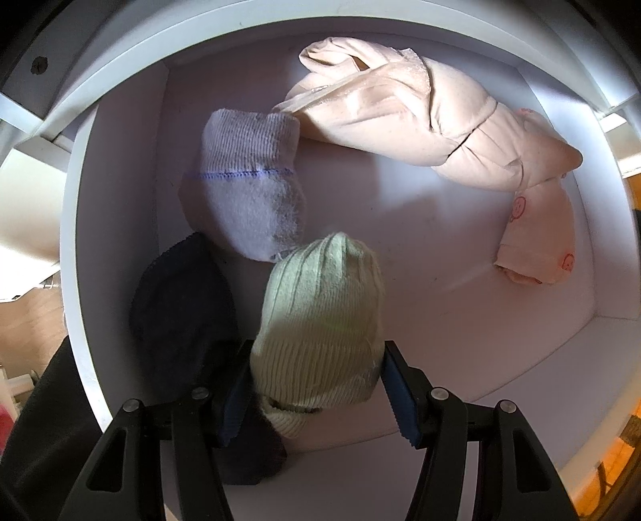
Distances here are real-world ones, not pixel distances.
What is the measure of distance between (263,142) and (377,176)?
0.575 ft

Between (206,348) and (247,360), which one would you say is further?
(206,348)

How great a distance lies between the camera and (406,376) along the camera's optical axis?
8.1cm

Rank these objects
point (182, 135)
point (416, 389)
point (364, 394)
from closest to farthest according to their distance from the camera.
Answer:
1. point (416, 389)
2. point (364, 394)
3. point (182, 135)

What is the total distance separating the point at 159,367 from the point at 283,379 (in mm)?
250

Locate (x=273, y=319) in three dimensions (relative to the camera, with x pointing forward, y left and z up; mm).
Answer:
(93, 17, -15)

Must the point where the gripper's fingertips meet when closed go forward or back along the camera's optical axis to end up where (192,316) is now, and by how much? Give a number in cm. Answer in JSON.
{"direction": "forward", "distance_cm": 12.2}

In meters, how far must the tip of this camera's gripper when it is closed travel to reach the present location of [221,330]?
0.18

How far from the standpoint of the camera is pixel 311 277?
0.310 feet

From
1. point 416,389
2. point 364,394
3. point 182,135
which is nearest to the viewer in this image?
point 416,389

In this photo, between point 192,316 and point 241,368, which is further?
point 192,316

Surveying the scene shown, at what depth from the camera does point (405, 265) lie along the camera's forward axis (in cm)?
33.4

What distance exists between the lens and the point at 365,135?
29.6 cm

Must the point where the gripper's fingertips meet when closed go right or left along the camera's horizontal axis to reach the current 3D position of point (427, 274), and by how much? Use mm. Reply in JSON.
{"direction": "right", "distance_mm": 158}

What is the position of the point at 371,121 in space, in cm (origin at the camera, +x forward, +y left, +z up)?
(28.0, -7.1, 21.3)

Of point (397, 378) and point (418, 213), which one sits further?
point (418, 213)

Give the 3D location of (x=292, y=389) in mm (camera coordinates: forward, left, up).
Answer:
(86, 10, -42)

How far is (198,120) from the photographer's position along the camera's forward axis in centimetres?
31.5

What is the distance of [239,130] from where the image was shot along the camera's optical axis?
9.43 inches

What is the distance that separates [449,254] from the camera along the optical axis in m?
0.34

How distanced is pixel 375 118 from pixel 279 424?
13.68 inches

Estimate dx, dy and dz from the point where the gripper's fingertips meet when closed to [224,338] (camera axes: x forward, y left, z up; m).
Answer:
(0.135, 0.109, -0.034)

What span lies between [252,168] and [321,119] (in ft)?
0.44

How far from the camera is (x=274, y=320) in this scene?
0.305 feet

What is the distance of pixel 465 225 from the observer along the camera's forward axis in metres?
0.34

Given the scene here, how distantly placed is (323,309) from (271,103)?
1.263 ft

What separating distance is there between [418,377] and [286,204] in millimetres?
207
